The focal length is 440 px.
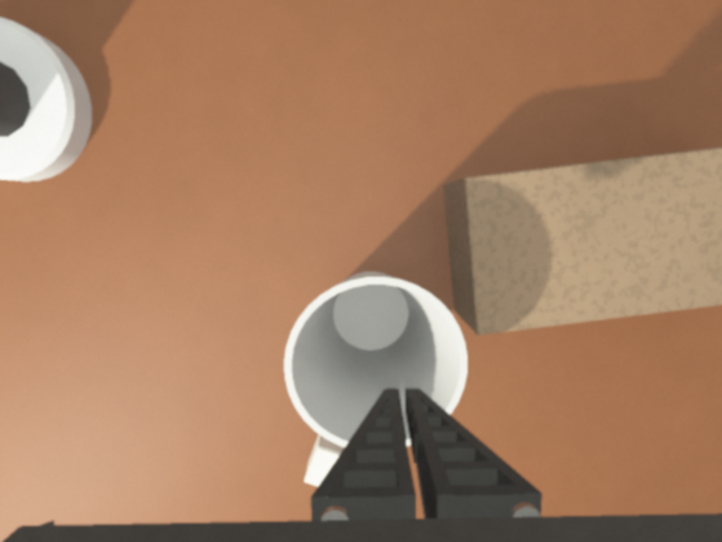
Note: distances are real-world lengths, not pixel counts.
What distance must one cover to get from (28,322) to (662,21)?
0.457m

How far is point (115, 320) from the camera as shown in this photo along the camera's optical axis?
11.98 inches

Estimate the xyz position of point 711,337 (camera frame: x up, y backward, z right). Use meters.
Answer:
(-0.048, -0.306, 0.252)

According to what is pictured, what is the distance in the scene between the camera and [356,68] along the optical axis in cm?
28.3

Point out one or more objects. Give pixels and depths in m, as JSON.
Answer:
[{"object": "cup", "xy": [371, 352], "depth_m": 0.299}, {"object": "box", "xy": [613, 237], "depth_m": 0.234}]

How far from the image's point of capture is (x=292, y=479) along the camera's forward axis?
1.049 feet

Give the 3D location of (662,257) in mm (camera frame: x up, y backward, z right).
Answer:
(7, -235, 164)

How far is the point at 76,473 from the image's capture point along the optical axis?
319mm

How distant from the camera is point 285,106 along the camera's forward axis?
0.940ft

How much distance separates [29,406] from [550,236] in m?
0.358

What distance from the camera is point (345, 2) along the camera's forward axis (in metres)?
0.279

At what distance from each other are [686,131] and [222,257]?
0.318 meters

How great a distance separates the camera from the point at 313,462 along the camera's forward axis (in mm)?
289

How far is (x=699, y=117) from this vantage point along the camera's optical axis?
0.287 m
